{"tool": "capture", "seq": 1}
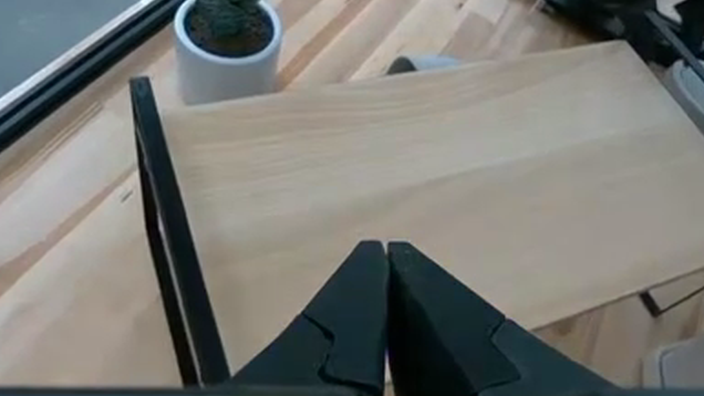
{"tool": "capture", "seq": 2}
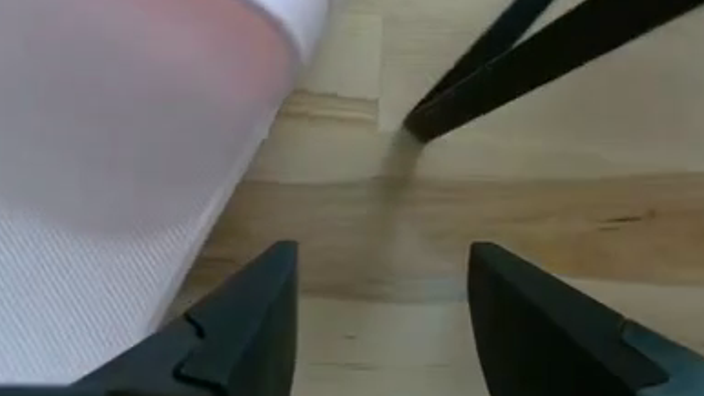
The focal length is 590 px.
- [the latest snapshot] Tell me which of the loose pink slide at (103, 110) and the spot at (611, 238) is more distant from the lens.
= spot at (611, 238)
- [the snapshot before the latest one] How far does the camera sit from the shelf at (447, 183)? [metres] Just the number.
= 0.379
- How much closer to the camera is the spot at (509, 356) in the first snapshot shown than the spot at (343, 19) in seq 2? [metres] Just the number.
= 0.133
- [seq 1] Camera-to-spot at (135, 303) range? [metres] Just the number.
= 0.440
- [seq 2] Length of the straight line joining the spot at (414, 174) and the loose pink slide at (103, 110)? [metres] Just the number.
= 0.099
